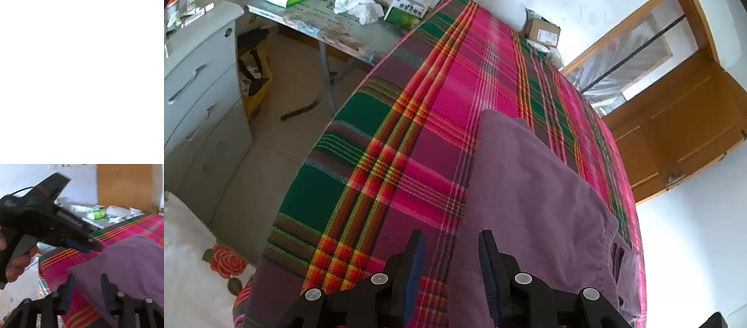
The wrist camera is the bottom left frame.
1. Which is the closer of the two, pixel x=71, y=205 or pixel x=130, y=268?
I'd say pixel x=130, y=268.
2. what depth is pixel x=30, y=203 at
Estimated at 76 mm.
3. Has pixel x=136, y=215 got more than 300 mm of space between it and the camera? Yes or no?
yes
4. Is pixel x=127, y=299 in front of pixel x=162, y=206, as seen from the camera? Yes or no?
yes
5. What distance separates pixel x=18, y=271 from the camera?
101 mm.
